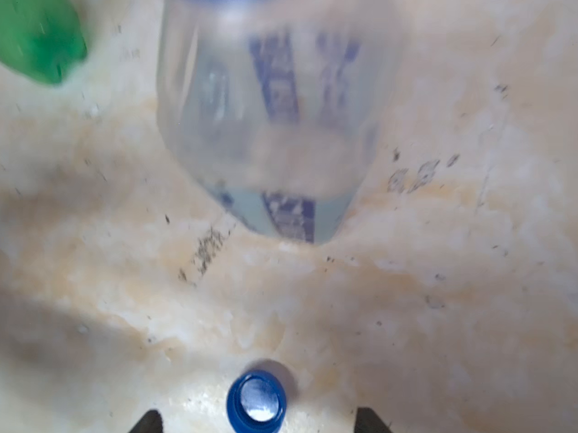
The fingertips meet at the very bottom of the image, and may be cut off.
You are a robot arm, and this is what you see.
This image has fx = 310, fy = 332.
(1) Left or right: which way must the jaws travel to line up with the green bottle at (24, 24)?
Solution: left
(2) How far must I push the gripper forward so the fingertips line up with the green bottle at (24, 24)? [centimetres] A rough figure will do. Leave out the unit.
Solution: 16
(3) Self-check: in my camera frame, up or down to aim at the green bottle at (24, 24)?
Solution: up
